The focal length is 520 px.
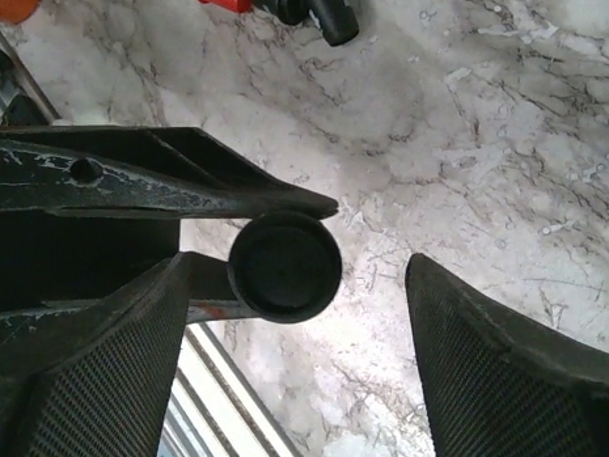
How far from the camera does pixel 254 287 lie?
0.163 meters

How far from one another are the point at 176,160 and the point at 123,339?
0.334ft

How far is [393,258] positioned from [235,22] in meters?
0.230

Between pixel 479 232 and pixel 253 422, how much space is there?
217 millimetres

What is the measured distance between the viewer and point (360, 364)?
1.166ft

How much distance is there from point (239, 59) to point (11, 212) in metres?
0.278

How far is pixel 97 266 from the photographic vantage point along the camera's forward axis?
19.7 centimetres

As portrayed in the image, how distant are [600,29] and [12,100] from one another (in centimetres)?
51.9

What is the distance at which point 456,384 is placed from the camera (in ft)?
0.340

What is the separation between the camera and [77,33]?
1.615ft

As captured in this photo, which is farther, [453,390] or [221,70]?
[221,70]

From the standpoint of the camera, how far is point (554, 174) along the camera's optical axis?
306 mm

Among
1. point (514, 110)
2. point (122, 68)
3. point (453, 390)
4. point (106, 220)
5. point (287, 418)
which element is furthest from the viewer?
point (122, 68)

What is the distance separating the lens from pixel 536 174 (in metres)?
0.311

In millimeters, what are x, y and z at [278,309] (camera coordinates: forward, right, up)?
(164, -8, -26)

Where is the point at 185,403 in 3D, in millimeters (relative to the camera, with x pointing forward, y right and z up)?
(418, -96, -141)

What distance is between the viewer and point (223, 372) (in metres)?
0.403

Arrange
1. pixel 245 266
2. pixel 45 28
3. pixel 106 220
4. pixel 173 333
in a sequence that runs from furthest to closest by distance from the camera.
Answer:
pixel 45 28
pixel 106 220
pixel 245 266
pixel 173 333

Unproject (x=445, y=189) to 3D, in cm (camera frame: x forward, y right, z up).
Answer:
(33.4, 9.2, 2.6)

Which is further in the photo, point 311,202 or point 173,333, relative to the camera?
point 311,202

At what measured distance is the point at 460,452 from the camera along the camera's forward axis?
0.334ft

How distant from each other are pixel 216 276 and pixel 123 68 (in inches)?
13.38

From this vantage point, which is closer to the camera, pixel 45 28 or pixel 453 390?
pixel 453 390
